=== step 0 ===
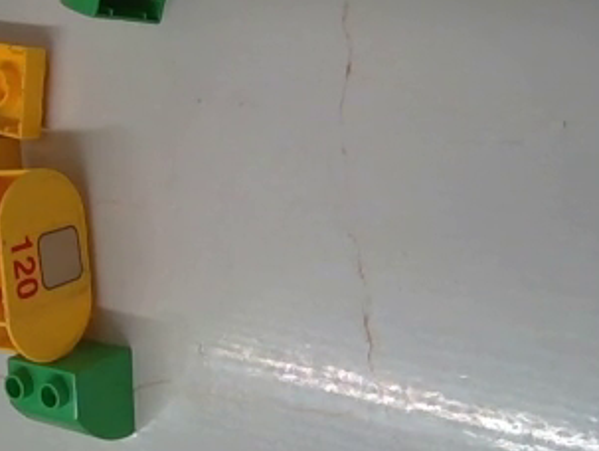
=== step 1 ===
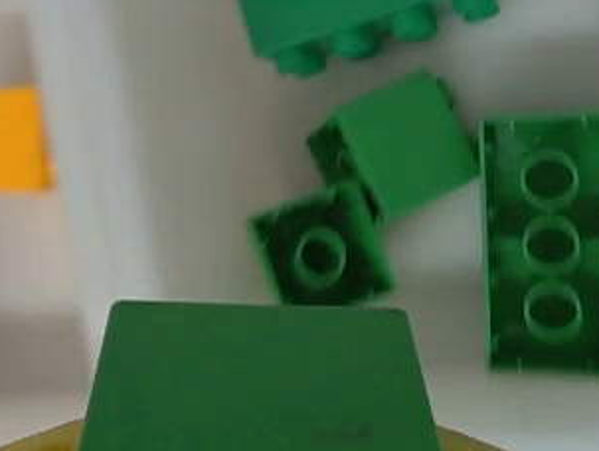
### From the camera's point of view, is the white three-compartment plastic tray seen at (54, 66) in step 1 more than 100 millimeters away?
Yes

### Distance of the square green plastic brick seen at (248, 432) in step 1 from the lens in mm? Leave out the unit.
68

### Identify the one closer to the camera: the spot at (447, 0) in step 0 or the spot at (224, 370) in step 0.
spot at (447, 0) in step 0

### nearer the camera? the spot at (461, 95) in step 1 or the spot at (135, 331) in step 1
spot at (135, 331) in step 1

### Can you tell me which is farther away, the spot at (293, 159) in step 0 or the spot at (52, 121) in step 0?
spot at (52, 121) in step 0

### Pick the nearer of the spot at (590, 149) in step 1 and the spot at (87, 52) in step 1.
spot at (87, 52) in step 1

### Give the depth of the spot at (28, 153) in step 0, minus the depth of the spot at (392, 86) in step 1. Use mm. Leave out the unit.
79

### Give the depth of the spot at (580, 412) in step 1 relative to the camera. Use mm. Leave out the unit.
183

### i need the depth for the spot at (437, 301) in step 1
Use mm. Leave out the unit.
219

